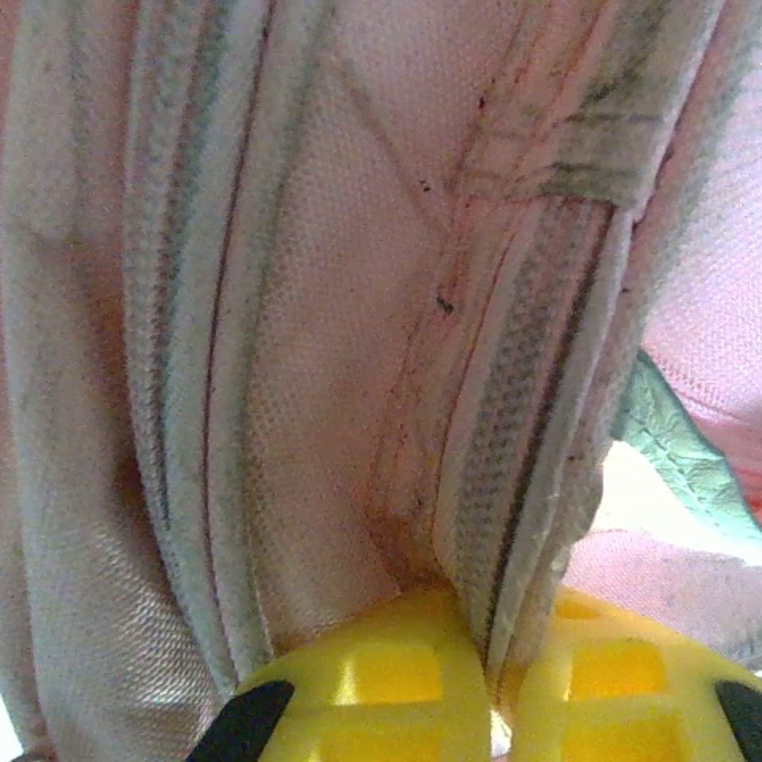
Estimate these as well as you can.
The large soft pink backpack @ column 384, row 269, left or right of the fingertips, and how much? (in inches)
left 0.6 in
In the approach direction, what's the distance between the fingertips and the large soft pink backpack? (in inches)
approx. 0.8 in
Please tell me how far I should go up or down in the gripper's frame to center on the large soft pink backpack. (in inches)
up 1.8 in
